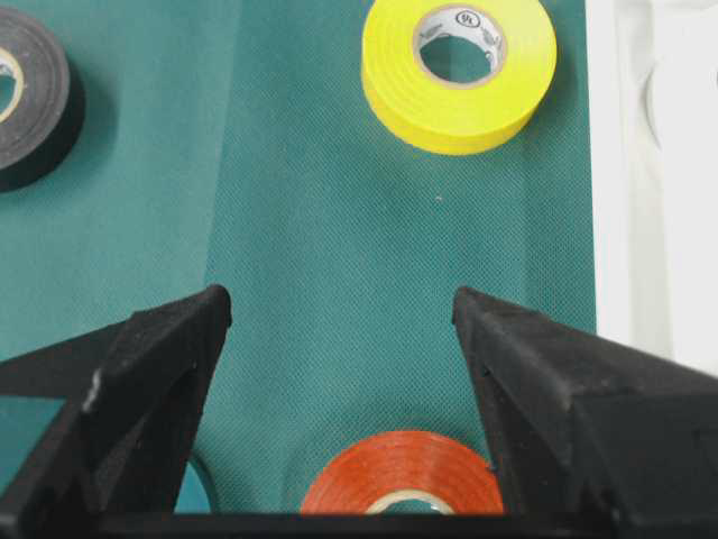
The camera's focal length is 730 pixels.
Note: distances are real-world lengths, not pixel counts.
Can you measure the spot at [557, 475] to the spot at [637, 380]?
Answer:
~2.3 cm
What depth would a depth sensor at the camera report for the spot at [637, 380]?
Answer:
~9.5 cm
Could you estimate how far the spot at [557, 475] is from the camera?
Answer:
~11.0 cm
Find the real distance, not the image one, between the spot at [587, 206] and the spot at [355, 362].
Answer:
~10.7 cm
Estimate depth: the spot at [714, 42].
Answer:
~29.6 cm
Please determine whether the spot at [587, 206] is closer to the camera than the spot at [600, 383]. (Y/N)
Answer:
N
